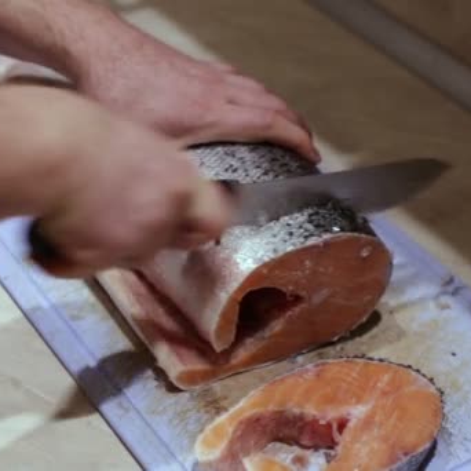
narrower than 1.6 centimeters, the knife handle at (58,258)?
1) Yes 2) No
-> 2
